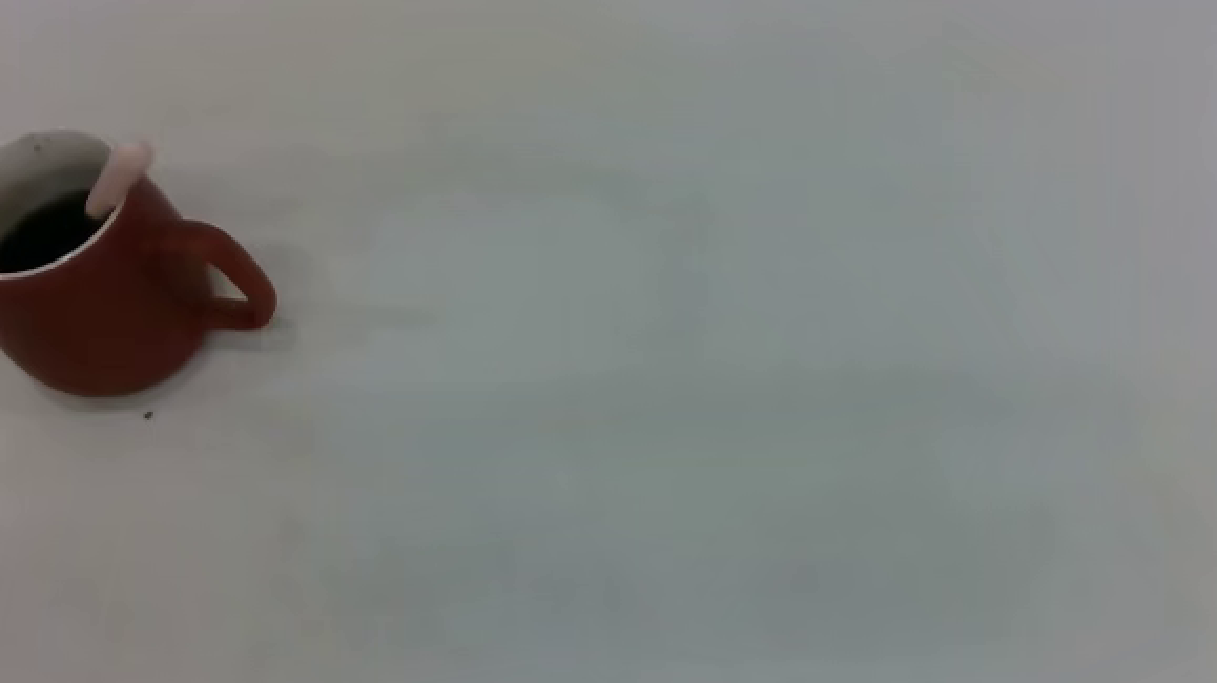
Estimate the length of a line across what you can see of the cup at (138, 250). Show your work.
Real span ≈ 11.0 cm
Endpoints: (138, 146), (138, 391)
Span in the image = 391 − 146 = 245 px
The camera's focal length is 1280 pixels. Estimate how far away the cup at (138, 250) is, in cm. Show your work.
Distance = focal length × real span / span in the image = 1280 × 11.0 / 245 = 57.5 cm
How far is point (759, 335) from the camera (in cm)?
57.3
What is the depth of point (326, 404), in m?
0.565
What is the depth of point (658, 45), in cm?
66.1
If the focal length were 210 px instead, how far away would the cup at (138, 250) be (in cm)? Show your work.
Distance = focal length × real span / span in the image = 210 × 11.0 / 245 = 9.4 cm
